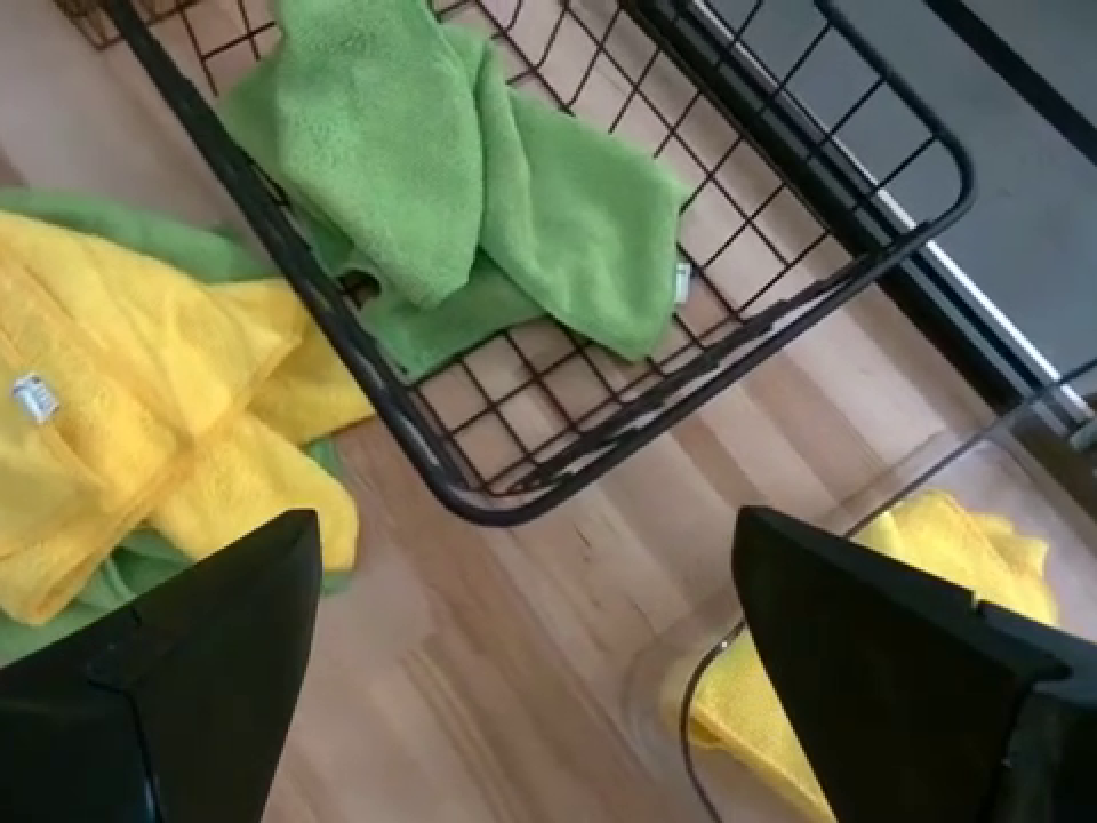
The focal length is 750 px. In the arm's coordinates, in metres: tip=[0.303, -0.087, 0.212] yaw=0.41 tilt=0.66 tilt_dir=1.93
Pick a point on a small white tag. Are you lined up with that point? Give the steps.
Small white tag: pixel (33, 392)
Where the gripper would land, going straight down: (465, 610)
Offset right in the image ≈ -0.159 m
Offset up in the image ≈ 0.071 m
Image right, in the arm's axes = (cos(yaw), sin(yaw)) = (cos(0.41), sin(0.41)) = (0.917, 0.399)
Image up, in the arm's axes = (-sin(yaw), cos(yaw)) = (-0.399, 0.917)
Move = offset right × image right + offset up × image up = -0.159 × (0.917, 0.399) + 0.071 × (-0.399, 0.917) = (-0.174, 0.002) m
New position = tip + move = (0.303, -0.087) + (-0.174, 0.002) = (0.129, -0.085) m
Length of the move = √((-0.174)² + 0.002²) = 0.174 m
Lined up (within 0.02 m)? 0.174 ≥ 0.02, so no
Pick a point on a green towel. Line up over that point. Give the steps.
Green towel: pixel (469, 197)
Where the gripper would land, going straight down: (465, 610)
Offset right in the image ≈ -0.001 m
Offset up in the image ≈ 0.171 m
Image right, in the arm's axes = (cos(yaw), sin(yaw)) = (cos(0.41), sin(0.41)) = (0.917, 0.399)
Image up, in the arm's axes = (-sin(yaw), cos(yaw)) = (-0.399, 0.917)
Move = offset right × image right + offset up × image up = -0.001 × (0.917, 0.399) + 0.171 × (-0.399, 0.917) = (-0.069, 0.156) m
New position = tip + move = (0.303, -0.087) + (-0.069, 0.156) = (0.234, 0.069) m
Length of the move = √((-0.069)² + 0.156²) = 0.171 m
Lined up before the move (within 0.02 m)? 0.171 ≥ 0.02, so no
